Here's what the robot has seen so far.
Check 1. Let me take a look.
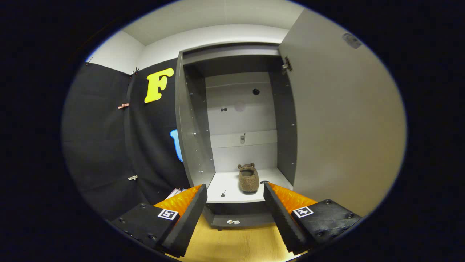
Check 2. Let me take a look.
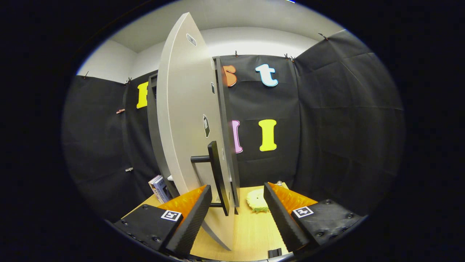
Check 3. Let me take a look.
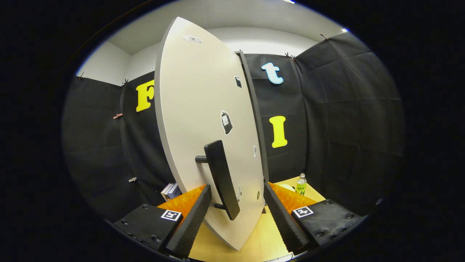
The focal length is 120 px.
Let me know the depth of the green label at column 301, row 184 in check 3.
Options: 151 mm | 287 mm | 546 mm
546 mm
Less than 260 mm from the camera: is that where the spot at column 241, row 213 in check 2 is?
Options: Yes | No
No
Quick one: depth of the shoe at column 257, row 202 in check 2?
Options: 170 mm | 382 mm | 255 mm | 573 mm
573 mm
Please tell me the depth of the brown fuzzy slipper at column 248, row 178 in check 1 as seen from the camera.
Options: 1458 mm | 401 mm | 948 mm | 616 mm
401 mm
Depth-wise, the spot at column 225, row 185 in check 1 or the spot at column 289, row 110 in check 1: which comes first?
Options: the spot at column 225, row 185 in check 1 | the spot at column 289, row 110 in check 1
the spot at column 289, row 110 in check 1
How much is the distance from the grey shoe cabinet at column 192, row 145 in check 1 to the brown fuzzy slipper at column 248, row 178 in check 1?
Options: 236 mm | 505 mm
236 mm
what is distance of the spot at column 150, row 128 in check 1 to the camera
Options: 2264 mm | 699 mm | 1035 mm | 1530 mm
699 mm
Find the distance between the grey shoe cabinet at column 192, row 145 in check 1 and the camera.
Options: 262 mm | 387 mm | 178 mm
387 mm
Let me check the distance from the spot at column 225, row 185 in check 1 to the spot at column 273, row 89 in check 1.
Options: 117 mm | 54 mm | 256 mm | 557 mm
557 mm
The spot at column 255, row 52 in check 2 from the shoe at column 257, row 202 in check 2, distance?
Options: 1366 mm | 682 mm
1366 mm
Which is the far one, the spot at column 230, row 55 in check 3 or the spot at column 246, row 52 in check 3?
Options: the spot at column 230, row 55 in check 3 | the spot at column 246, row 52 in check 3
the spot at column 246, row 52 in check 3
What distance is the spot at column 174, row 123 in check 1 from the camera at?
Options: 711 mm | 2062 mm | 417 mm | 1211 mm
711 mm
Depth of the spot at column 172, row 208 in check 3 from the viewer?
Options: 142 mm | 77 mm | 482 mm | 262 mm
77 mm
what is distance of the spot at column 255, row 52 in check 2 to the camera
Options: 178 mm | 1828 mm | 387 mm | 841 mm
841 mm
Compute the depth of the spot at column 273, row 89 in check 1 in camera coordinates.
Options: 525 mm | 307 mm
525 mm
